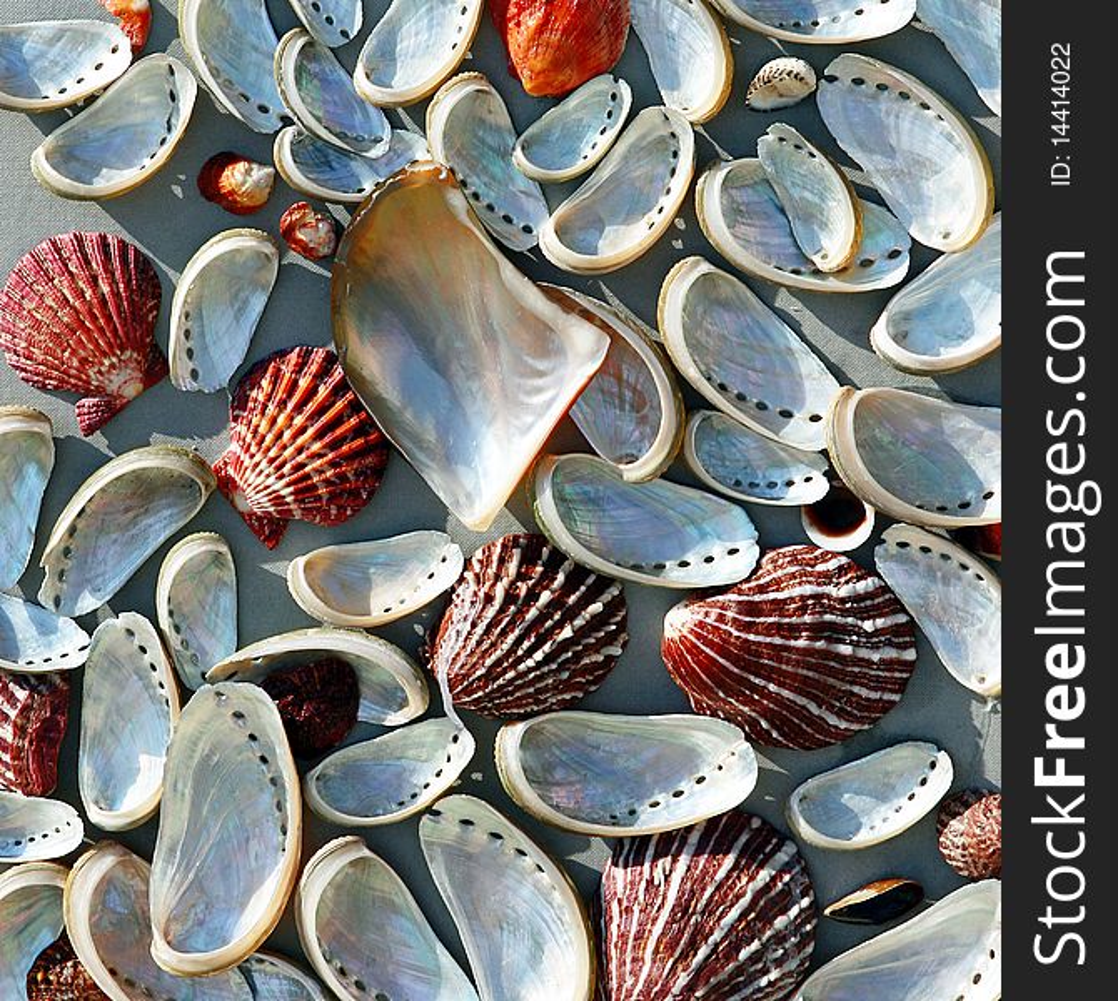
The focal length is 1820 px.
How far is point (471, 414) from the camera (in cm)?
36.8
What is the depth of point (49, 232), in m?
0.382
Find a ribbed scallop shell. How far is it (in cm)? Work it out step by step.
Position in the image: (793, 649)
Opposite edges: (663, 653), (913, 643)
Apparent size = sqrt((913 - 663)^2 + (653 - 643)^2) = 250 px
Physical size: about 5.0 cm
Depth = focal length * physical size / apparent size = 1820 * 5.0 / 250 = 36.4 cm
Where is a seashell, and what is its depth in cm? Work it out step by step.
Position in the image: (453, 344)
Opposite edges: (386, 184), (513, 487)
Apparent size = sqrt((513 - 386)^2 + (487 - 184)^2) = 329 px
Physical size: about 6.6 cm
Depth = focal length * physical size / apparent size = 1820 * 6.6 / 329 = 36.5 cm
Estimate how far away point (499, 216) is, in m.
0.366
